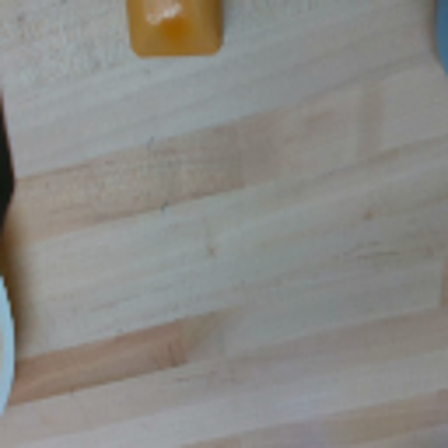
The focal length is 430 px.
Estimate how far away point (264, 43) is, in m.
0.245
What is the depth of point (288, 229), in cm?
29.7
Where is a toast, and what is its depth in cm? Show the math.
Pixel: (173, 26)
Edges: (131, 28), (222, 28)
Span in the image = 222 − 131 = 91 px
True span ≈ 4.5 cm
Depth = focal length × true span / span in the image = 430 × 4.5 / 91 = 21.3 cm
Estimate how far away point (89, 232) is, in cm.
29.2
